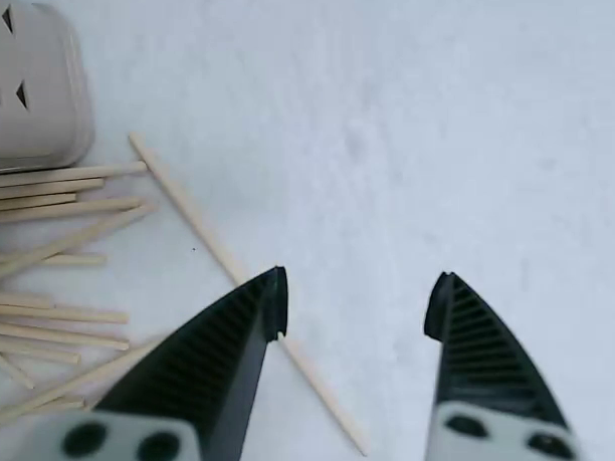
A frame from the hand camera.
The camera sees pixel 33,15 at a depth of 7.7 inches.
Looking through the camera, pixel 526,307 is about 9.1 inches away.
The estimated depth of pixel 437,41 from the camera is 8.6 inches.
